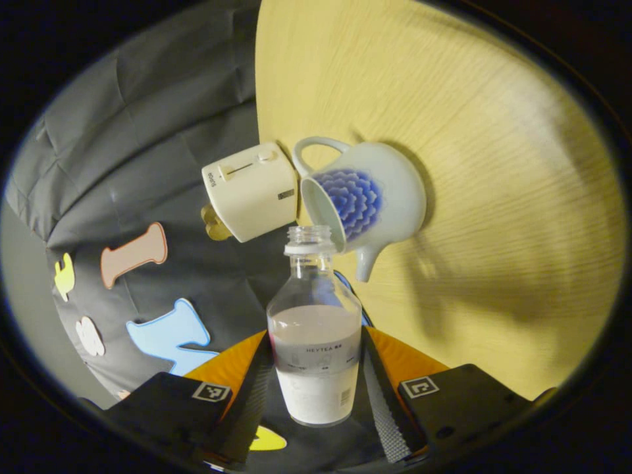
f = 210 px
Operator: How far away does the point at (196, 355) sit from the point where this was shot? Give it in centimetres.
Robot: About 44.1 cm.
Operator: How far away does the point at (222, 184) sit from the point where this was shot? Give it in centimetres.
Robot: About 31.3 cm.
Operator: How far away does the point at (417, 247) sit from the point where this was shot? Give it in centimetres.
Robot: About 17.0 cm.
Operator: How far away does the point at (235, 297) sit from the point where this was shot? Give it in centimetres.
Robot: About 51.1 cm.
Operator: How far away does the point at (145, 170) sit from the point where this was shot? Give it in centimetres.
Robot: About 42.5 cm.
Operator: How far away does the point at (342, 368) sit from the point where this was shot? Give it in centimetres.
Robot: About 10.8 cm.
